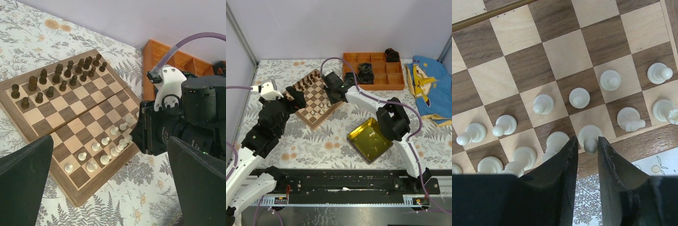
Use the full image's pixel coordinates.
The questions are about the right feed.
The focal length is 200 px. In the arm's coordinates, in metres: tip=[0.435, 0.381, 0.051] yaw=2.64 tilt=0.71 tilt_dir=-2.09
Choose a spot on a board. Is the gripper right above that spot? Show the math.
Board: pixel (566, 52)
Where the gripper would land: (588, 137)
Error right in the image ≈ -0.015 m
Error up in the image ≈ 0.065 m
Image right, in the arm's axes = (cos(yaw), sin(yaw)) = (cos(2.64), sin(2.64)) = (-0.877, 0.481)
Image up, in the arm's axes = (-sin(yaw), cos(yaw)) = (-0.481, -0.877)
Move = error right * image right + error up * image up = -0.015 * (-0.877, 0.481) + 0.065 * (-0.481, -0.877) = (-0.018, -0.064) m
New position = tip + move = (0.435, 0.381) + (-0.018, -0.064) = (0.417, 0.317) m
Length of the move = sqrt((-0.018)^2 + (-0.064)^2) = 0.066 m
Lined up (within 0.02 m)? 0.066 >= 0.02, so no
